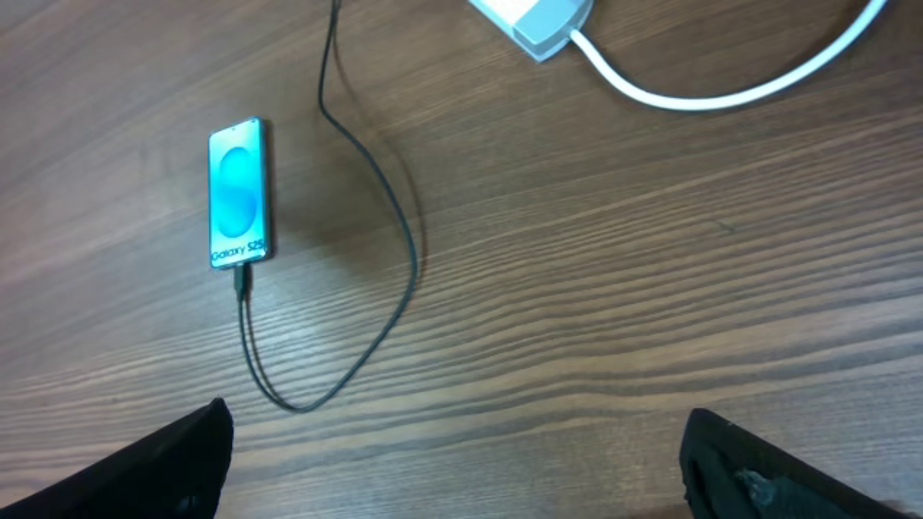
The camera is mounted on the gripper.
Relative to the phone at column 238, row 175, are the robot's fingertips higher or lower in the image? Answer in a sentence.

The robot's fingertips are lower in the image.

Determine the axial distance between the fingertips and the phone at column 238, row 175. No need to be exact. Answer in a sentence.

Looking down the gripper's axis, the fingertips are behind the phone at column 238, row 175 by 15 in.

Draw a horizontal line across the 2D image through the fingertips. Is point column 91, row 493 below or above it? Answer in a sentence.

In the 2D image, point column 91, row 493 is below the fingertips.

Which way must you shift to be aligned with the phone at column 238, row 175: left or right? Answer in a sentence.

The side of the gripper that the phone at column 238, row 175 is on is the left.

